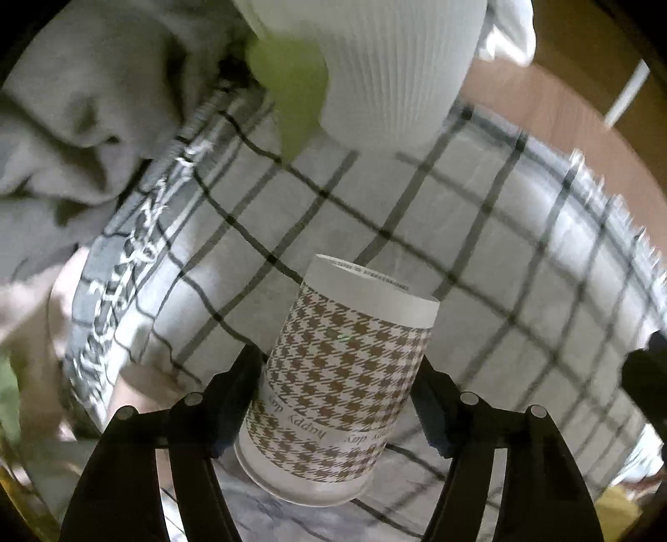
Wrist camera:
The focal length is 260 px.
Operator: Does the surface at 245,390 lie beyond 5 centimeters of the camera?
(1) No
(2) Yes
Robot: 2
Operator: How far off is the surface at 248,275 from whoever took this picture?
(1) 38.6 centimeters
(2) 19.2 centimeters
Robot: 2
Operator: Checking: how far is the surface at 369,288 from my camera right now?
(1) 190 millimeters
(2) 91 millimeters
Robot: 2
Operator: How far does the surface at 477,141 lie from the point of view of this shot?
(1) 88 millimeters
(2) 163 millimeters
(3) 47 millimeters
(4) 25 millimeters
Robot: 2
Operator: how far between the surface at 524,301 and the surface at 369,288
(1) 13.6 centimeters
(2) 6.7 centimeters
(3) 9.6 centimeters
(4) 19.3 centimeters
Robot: 1
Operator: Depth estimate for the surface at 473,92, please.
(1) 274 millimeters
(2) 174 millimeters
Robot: 2
